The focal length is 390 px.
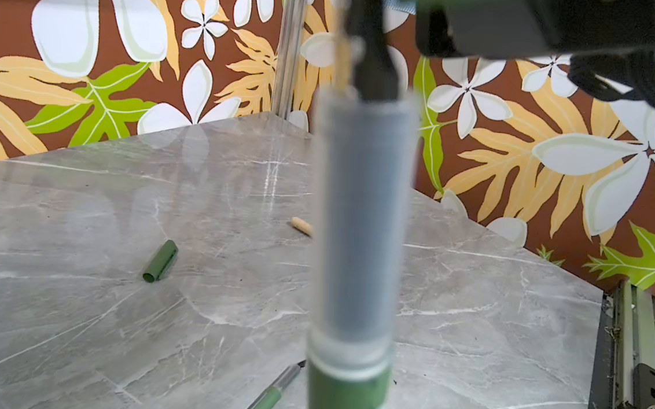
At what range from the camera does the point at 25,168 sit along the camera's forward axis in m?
0.51

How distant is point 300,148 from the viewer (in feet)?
2.48

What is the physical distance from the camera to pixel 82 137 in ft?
1.93

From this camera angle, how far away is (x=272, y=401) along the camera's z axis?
30.6cm

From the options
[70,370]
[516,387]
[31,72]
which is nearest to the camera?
[70,370]

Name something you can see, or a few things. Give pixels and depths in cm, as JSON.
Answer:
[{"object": "short dark green plastic cap", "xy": [159, 261], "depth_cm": 40.8}]

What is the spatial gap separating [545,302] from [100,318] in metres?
0.53

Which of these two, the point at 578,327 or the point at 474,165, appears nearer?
the point at 578,327

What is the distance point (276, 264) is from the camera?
0.46 meters

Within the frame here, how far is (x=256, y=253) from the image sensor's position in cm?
46.8

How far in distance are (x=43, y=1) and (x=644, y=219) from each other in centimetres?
85.0

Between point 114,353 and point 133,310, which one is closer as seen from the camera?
point 114,353

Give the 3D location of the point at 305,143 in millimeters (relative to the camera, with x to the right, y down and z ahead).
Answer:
(-43, -109, 784)

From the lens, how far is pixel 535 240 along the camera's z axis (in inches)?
26.43

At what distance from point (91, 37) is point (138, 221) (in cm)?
25.8

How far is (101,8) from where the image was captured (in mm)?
544

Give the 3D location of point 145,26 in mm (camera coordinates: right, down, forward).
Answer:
(-267, -242, 600)

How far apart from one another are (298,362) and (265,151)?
0.43 metres
